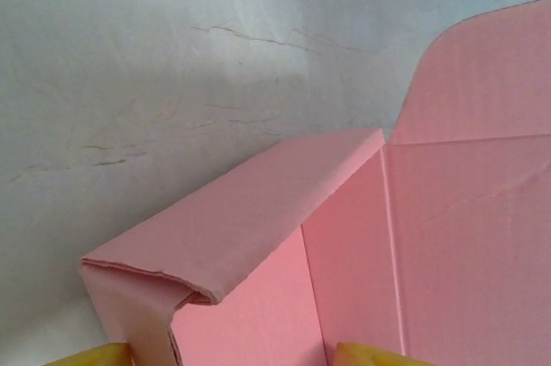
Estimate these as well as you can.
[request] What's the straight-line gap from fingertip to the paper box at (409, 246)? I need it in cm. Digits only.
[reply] 8.6
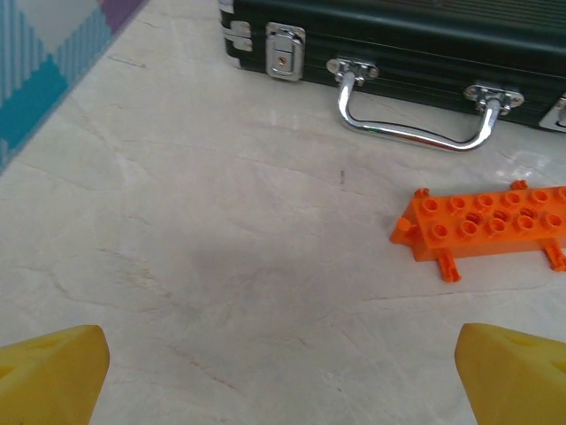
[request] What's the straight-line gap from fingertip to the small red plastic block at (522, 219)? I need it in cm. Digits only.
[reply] 16.8
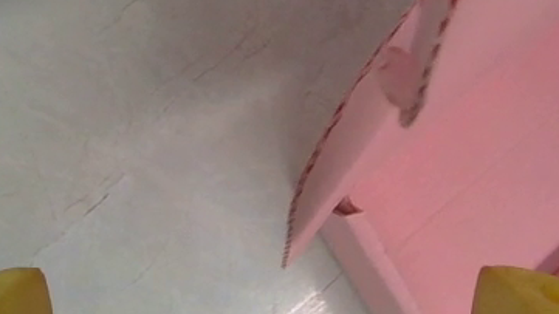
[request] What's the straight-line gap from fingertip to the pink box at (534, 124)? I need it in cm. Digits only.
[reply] 19.6
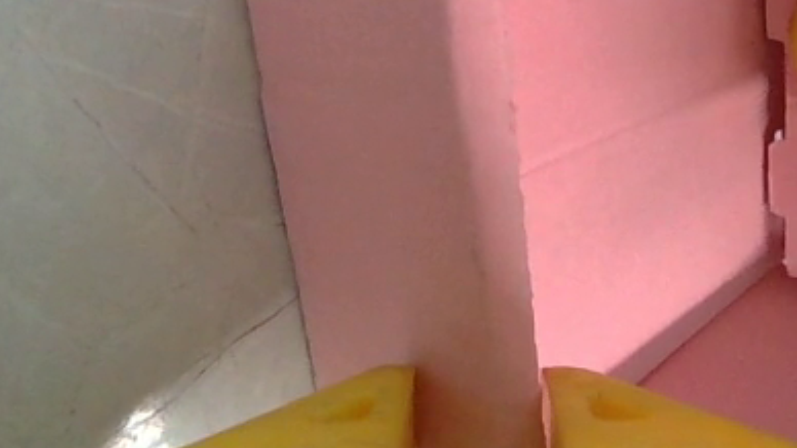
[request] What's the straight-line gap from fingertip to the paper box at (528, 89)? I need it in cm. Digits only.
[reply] 6.2
